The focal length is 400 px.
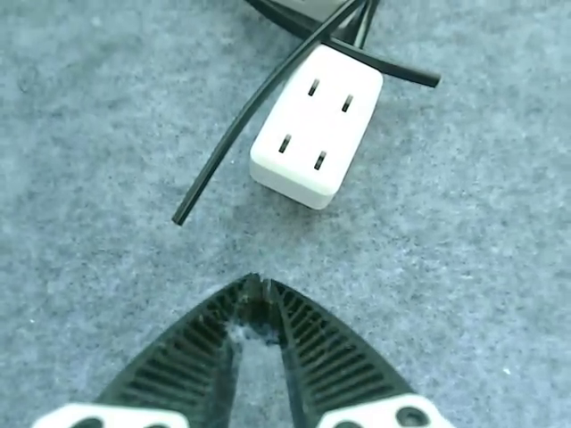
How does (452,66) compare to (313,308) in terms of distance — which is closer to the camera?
(313,308)

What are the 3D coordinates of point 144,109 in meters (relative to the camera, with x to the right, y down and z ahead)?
(-0.058, -0.041, 0.155)

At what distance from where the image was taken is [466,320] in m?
0.14

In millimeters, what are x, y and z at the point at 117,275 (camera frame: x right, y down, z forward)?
(-63, 21, 142)

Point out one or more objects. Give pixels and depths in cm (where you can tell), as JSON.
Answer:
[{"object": "black cord", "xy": [245, 120]}, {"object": "white outlet block", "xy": [317, 134], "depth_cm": 12.9}]

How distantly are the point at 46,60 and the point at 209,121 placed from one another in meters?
0.07

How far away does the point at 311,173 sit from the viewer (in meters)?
0.13

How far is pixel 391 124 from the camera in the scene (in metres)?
0.15

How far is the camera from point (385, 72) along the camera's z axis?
14.2 centimetres

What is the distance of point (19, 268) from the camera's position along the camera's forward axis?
0.14 m

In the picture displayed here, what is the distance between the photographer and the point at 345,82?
0.442 feet

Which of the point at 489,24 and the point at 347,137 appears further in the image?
the point at 489,24

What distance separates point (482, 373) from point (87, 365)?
0.13 m

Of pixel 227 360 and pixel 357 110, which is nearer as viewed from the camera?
pixel 227 360

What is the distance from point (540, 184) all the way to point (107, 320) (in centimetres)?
16.1

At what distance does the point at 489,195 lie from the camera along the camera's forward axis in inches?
5.78

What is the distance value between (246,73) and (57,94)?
0.240 ft

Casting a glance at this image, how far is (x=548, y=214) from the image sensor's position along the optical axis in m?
0.14
